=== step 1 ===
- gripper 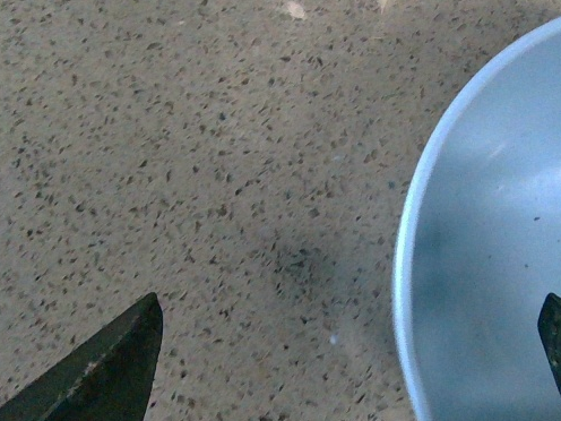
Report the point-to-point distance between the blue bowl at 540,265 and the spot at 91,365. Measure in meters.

roughly 0.131 m

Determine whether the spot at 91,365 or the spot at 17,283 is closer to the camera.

the spot at 91,365

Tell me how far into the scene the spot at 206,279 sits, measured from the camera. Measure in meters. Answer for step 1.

roughly 0.139 m

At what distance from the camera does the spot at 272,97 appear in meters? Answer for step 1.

roughly 0.151 m

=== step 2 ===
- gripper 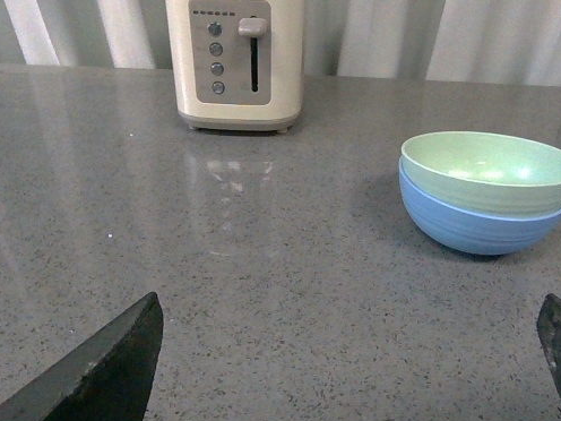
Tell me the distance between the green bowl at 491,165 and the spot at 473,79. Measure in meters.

roughly 0.445 m

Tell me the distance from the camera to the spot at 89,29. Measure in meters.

roughly 0.795 m

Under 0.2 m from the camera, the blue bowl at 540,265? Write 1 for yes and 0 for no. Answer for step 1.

1

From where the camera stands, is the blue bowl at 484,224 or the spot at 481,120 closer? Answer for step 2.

the blue bowl at 484,224

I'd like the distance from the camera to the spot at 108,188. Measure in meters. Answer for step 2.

roughly 0.443 m

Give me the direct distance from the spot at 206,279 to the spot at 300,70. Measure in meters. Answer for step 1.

roughly 0.076 m

